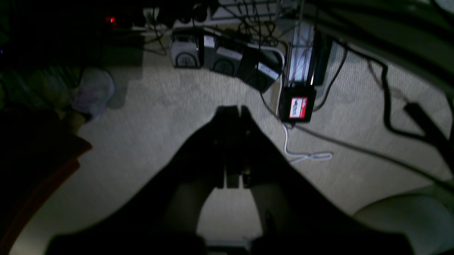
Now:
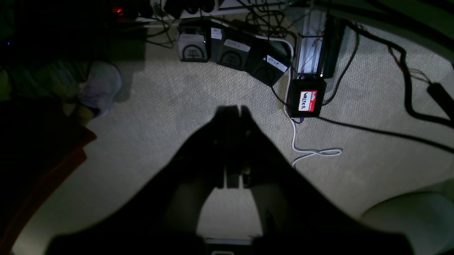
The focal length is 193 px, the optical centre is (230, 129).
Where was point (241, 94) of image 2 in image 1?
[234, 99]
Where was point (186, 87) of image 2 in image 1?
[179, 93]
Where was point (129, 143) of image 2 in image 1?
[122, 147]
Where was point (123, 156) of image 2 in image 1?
[117, 160]
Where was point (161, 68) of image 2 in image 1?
[154, 75]
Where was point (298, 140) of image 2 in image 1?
[290, 145]
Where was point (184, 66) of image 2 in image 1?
[178, 72]
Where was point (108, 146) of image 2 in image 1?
[101, 150]
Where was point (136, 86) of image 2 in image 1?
[129, 91]
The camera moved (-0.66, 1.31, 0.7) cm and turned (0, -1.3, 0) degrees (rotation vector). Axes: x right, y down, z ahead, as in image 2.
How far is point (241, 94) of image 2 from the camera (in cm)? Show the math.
Same point in image 1: (234, 99)
Lens distortion: small
Without the rotation = (234, 99) rotated by (0, 1.3, 0) degrees = (238, 99)
Disparity in y = 99 - 94 = 5 px, too small to triangulate
Depth by eye ≈ 44.6 cm
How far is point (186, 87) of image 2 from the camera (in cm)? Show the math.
Same point in image 1: (179, 93)
Lens distortion: small
Without the rotation = (179, 93) rotated by (0, 1.3, 0) degrees = (184, 93)
Disparity in y = 93 - 87 = 6 px, too small to triangulate
Depth by eye ≈ 44.9 cm
